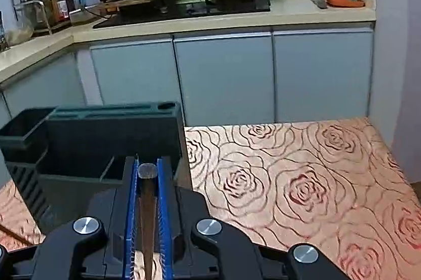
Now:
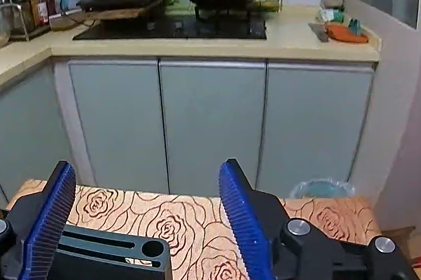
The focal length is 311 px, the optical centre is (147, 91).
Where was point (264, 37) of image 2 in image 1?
[267, 10]
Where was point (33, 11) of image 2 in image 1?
[54, 8]
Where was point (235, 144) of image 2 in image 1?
[250, 107]
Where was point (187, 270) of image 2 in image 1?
[205, 177]
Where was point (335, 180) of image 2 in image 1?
hidden
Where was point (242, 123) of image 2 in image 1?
[255, 91]
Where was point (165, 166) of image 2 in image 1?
hidden
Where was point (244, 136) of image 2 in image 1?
[258, 104]
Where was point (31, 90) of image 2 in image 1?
[57, 74]
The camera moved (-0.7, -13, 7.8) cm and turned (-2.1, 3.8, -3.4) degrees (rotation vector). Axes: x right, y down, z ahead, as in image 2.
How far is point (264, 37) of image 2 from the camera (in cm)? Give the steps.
Same point in image 1: (267, 10)
Lens distortion: too large to triangulate
Estimated depth ≈ 98.5 cm
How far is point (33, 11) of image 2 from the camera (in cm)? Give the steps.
Same point in image 1: (54, 8)
Lens distortion: too large to triangulate
Estimated depth ≈ 137.5 cm
